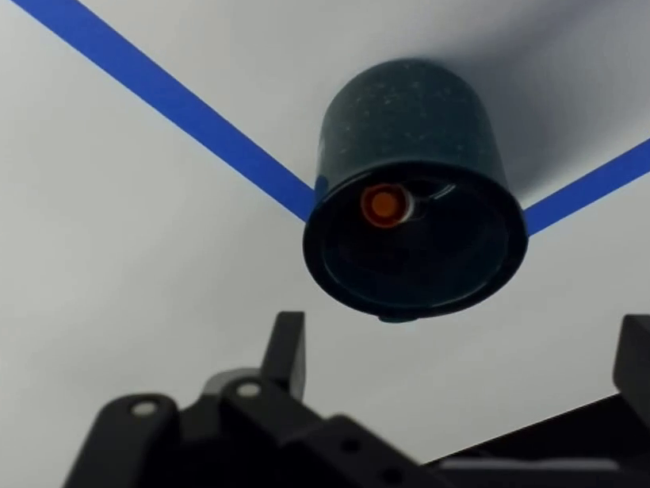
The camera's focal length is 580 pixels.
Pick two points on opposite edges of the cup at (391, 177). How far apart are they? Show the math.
Physical span ≈ 13.3 cm
Opposite edges: (355, 77), (442, 314)
Apparent span = sqrt((442 - 355)^2 + (314 - 77)^2) = 252 px
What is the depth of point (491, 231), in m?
0.286
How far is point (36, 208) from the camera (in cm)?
38.7
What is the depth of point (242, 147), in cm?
34.8
